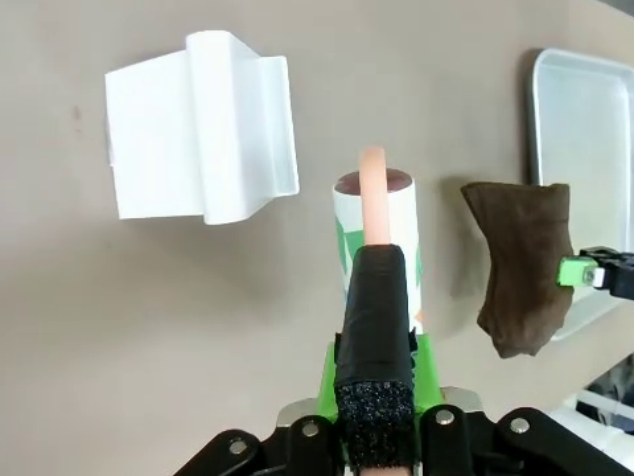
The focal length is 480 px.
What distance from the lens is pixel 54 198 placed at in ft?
0.982

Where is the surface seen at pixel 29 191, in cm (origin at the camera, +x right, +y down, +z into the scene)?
(-20.0, -3.3, 29.0)

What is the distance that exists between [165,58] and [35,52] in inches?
4.09

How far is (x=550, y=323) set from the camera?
1.220 ft

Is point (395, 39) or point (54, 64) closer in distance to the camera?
point (54, 64)

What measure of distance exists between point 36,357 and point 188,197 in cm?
16.9

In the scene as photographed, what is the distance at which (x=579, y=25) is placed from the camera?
1.817ft

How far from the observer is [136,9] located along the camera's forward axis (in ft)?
1.004

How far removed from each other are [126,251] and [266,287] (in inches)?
4.57

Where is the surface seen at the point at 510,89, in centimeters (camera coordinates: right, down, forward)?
(21.7, -17.1, 49.4)

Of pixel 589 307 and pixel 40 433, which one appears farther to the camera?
pixel 589 307

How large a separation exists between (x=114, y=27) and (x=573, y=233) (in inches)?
23.39

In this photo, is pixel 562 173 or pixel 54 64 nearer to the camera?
pixel 54 64

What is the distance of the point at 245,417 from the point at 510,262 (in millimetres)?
262

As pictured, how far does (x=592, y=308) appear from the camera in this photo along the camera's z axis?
2.010 ft

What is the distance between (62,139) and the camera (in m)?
0.296

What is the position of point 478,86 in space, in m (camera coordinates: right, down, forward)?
(0.169, -0.162, 0.469)

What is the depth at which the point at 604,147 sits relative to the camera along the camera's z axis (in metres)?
0.610

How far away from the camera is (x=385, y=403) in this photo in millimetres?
110

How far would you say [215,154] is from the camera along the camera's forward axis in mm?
259

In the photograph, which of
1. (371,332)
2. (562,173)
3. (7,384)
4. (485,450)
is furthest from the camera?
(562,173)

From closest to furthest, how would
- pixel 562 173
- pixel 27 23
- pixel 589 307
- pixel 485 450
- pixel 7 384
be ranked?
pixel 485 450 < pixel 27 23 < pixel 7 384 < pixel 562 173 < pixel 589 307

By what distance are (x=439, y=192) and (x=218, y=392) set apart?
278 millimetres
